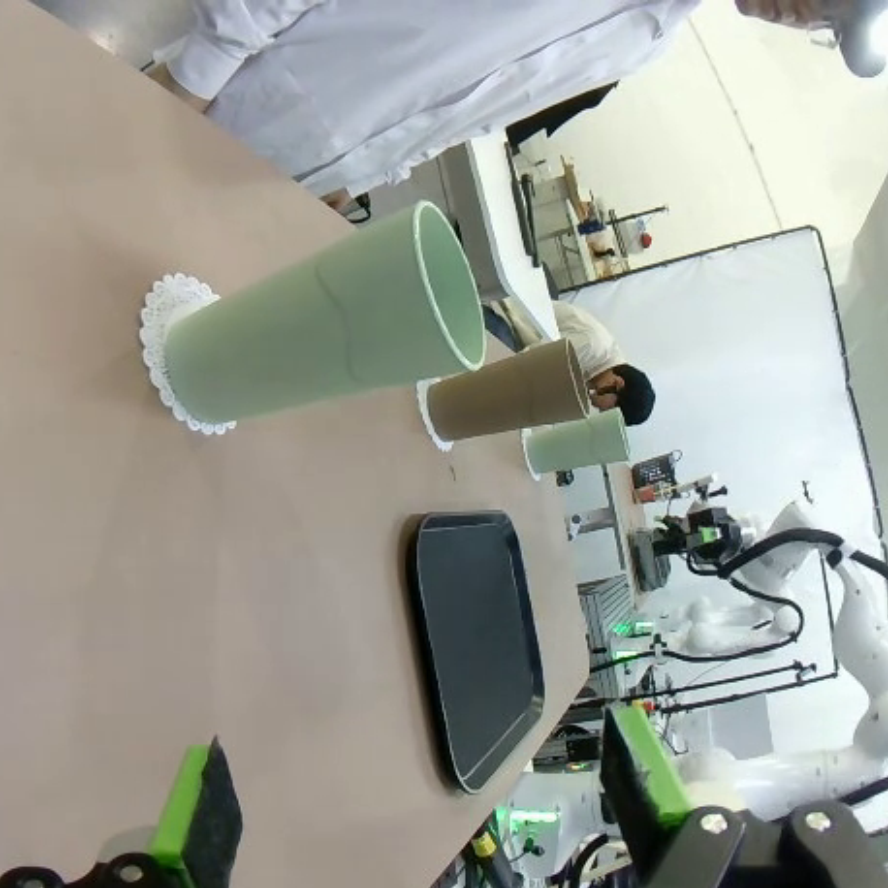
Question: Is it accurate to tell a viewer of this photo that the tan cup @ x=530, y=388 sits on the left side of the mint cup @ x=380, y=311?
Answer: no

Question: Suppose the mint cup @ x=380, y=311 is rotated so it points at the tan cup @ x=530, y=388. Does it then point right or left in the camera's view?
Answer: right

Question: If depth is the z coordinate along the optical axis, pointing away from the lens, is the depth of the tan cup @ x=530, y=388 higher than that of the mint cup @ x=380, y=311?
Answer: yes

